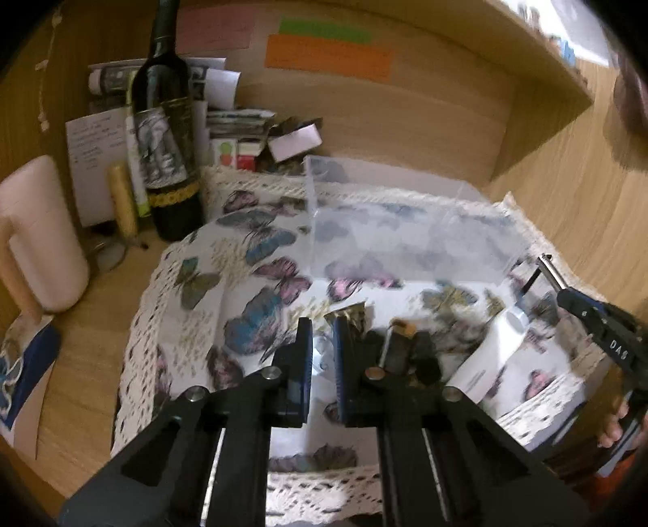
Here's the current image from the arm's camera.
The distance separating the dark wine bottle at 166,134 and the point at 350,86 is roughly 30.3 centimetres.
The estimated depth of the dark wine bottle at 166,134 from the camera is 18.4 centimetres.
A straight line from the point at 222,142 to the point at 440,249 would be 28.2 centimetres long.
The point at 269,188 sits 32.3 centimetres from the camera.
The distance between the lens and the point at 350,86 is 34.0 centimetres.
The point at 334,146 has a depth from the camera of 40.8 centimetres.
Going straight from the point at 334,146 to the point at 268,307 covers 32.6 centimetres.
